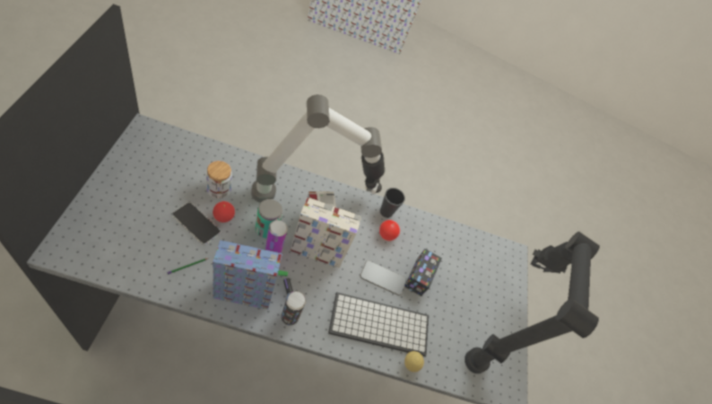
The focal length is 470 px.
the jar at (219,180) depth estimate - 1.44m
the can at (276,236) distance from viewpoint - 1.36m
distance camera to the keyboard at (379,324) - 1.40m
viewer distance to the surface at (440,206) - 2.77m
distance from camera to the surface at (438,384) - 1.37m
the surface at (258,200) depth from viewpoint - 1.54m
